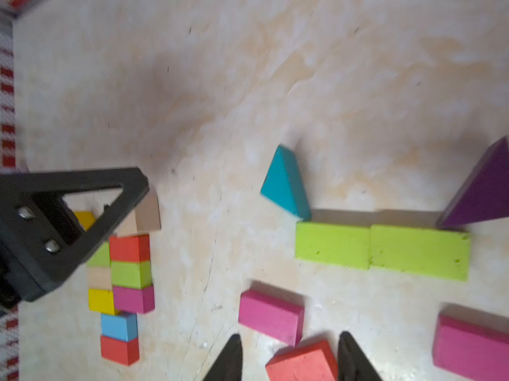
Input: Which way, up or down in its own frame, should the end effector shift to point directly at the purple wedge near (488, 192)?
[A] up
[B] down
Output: [A]
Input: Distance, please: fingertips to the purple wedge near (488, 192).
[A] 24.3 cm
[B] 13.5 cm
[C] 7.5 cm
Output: [B]
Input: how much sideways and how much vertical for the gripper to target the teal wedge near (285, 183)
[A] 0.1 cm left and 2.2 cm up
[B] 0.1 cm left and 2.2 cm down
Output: [A]
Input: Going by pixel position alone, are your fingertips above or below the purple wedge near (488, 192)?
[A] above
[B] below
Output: [B]
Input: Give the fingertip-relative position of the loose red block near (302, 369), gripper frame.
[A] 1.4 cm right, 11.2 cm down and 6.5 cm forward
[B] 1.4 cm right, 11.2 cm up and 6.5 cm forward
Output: [A]
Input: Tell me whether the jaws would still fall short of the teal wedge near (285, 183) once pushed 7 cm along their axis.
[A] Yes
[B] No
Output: [A]
